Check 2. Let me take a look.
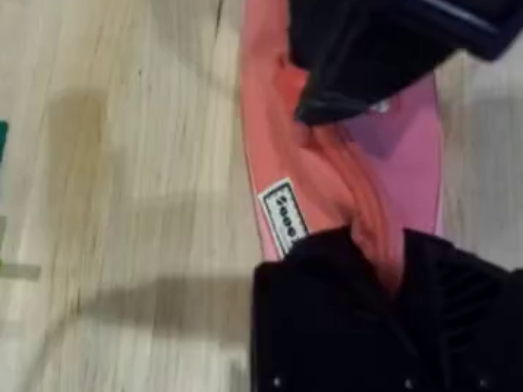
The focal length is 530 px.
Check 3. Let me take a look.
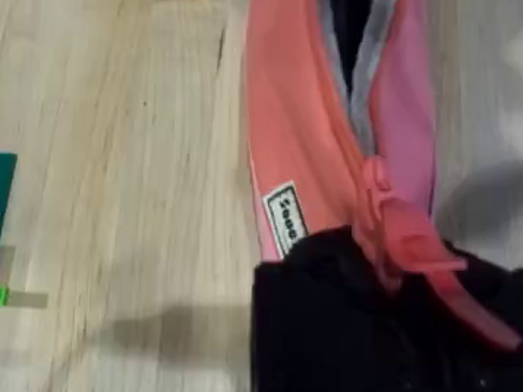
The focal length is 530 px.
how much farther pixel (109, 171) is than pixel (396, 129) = 10.0 cm
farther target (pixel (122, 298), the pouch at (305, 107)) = pixel (122, 298)
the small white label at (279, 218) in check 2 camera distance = 20.8 cm
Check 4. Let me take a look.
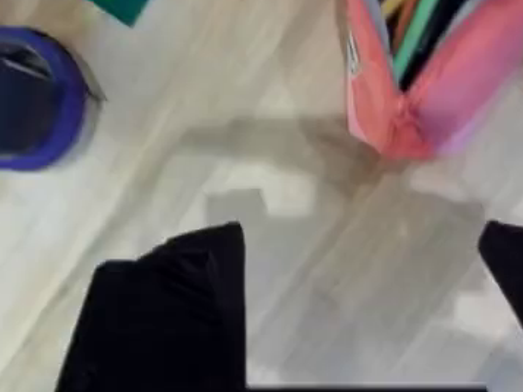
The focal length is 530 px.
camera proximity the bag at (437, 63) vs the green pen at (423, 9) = the bag
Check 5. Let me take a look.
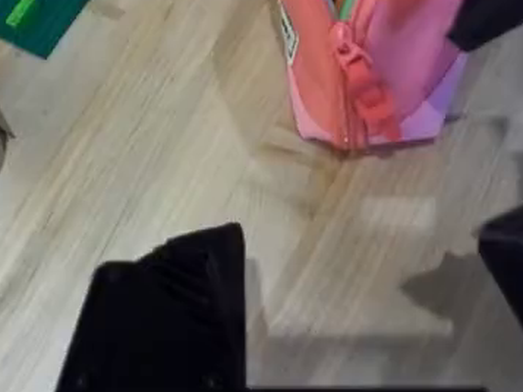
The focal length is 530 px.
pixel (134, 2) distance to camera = 34.8 cm
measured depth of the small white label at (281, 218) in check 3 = 21.2 cm
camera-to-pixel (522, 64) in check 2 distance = 29.4 cm
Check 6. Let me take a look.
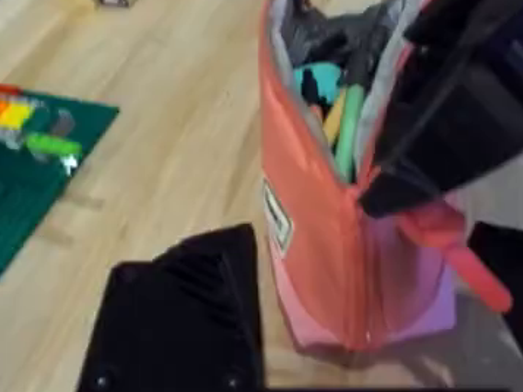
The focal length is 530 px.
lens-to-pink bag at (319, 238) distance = 21.3 cm
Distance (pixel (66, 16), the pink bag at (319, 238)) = 37.1 cm
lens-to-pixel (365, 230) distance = 19.6 cm
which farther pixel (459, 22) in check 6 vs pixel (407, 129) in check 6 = pixel (459, 22) in check 6
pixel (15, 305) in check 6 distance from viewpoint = 29.1 cm
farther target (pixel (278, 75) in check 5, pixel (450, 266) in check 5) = pixel (278, 75) in check 5
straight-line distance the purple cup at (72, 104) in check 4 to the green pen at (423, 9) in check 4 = 22.8 cm
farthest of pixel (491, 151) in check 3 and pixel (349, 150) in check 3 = pixel (491, 151) in check 3
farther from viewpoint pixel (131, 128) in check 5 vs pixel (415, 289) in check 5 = pixel (131, 128) in check 5
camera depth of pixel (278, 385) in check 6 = 25.2 cm
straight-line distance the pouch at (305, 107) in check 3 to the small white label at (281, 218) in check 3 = 4.4 cm
